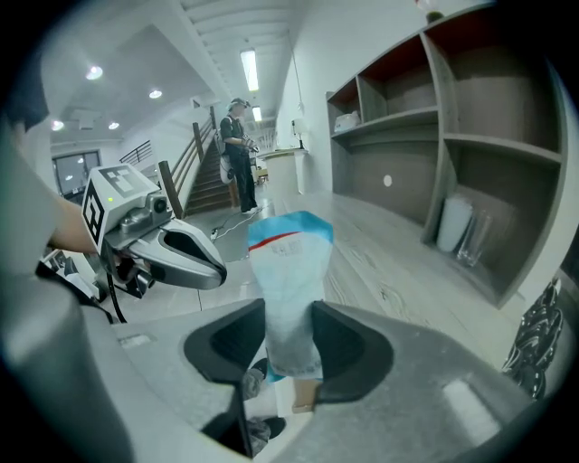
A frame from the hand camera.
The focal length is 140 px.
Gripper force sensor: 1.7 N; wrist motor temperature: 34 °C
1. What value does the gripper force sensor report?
1.7 N
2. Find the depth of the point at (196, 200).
About 273.7 centimetres.
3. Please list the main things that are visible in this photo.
Packet, gripper jaws, shelving unit, tumblers, person, staircase, ceiling lights
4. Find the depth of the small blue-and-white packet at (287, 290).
About 9.8 centimetres.
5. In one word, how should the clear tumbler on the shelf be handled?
Carefully
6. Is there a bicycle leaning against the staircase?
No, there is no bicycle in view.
